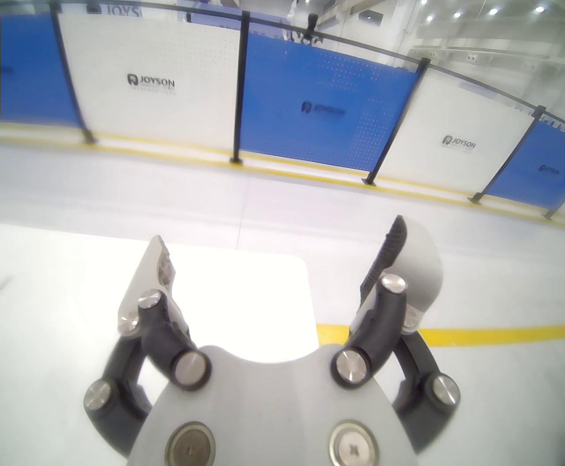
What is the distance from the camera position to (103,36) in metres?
1.46

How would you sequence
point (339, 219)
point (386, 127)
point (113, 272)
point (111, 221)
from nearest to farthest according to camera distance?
point (113, 272)
point (111, 221)
point (339, 219)
point (386, 127)

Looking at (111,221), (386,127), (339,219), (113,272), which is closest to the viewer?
(113,272)

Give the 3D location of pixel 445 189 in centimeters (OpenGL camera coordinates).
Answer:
(195.7, 39.3, -242.4)

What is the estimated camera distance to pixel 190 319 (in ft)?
1.17

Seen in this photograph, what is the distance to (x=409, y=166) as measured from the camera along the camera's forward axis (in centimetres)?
223.1

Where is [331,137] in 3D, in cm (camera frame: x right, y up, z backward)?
(50.2, 82.0, -202.2)

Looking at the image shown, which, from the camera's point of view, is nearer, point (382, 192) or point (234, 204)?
point (234, 204)

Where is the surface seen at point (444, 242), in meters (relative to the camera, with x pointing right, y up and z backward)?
(1.366, -0.162, -1.699)

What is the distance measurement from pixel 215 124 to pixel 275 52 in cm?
76.9

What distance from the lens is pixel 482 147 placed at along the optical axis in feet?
6.87

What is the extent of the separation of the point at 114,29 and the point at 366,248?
97.03 inches

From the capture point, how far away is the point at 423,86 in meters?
1.76

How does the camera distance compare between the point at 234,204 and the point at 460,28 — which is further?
the point at 460,28

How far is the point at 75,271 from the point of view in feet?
1.24

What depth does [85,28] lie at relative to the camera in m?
1.41

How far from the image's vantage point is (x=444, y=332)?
1104mm

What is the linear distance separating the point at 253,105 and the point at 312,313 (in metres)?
1.89

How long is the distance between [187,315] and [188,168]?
174.1 centimetres

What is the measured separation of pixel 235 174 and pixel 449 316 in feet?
6.09

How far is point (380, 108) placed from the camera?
1.87 m

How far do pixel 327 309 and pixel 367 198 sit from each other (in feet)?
4.13
